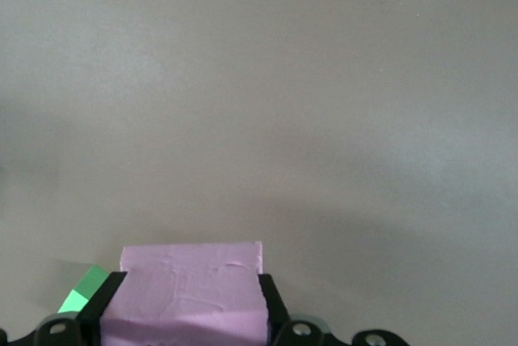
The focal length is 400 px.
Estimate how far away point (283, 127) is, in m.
0.420
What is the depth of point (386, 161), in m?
0.420
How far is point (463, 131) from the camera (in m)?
0.412
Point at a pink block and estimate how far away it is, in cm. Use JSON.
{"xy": [185, 320], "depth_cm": 12.7}
